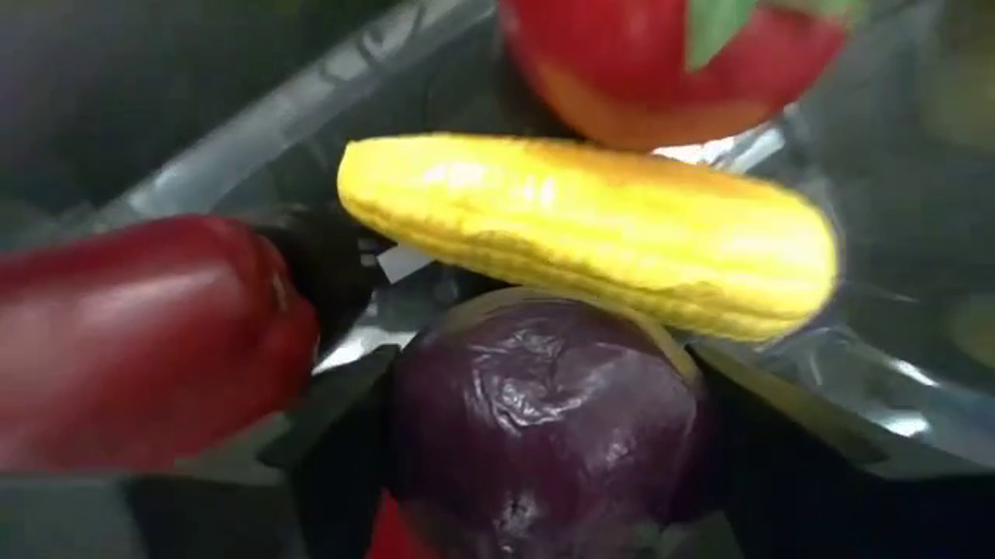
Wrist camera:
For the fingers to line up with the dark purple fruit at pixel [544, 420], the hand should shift 0.3 cm left.
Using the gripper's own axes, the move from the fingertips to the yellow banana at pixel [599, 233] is 1.1 cm right, 2.8 cm up and 0.9 cm forward.
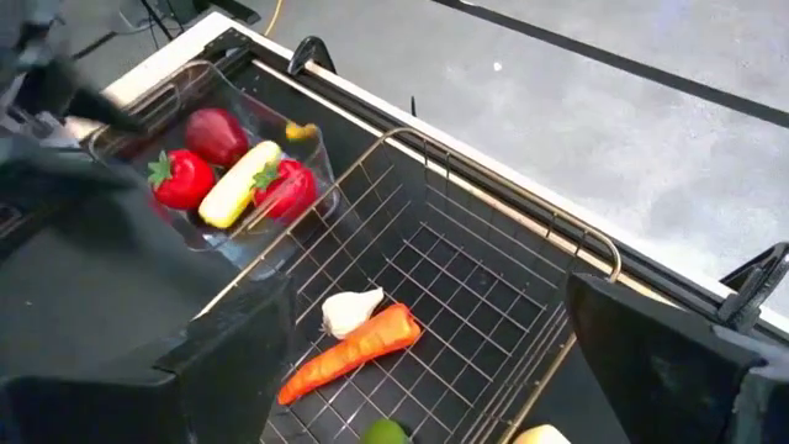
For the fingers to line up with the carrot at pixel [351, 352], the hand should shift 5.5 cm left.
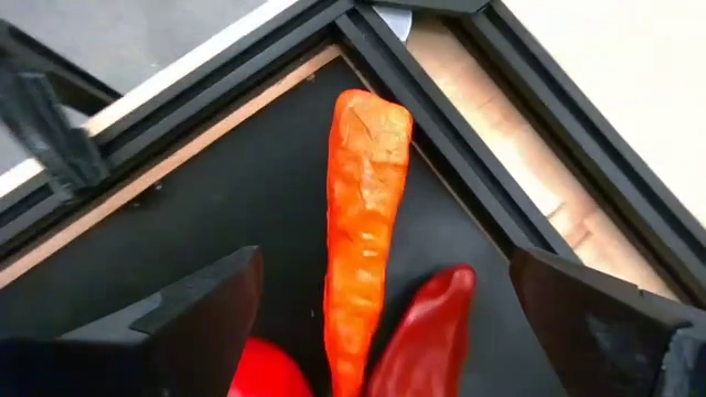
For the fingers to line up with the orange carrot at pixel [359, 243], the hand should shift 1.1 cm left.
